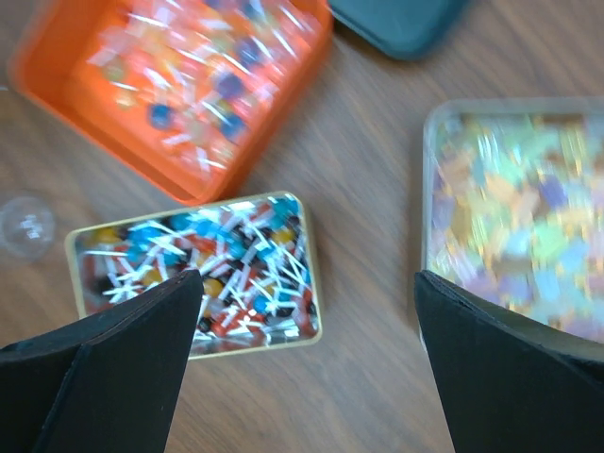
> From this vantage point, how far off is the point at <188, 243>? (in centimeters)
around 32.4 cm
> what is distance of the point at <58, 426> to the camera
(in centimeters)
around 6.6 cm
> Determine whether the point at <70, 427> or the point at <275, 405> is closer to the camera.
the point at <70, 427>
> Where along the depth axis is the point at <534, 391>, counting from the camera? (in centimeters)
around 7.0 cm
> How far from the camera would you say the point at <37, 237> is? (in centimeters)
around 34.8 cm
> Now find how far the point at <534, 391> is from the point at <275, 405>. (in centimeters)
around 30.7 cm
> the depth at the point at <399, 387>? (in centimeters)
around 32.7 cm
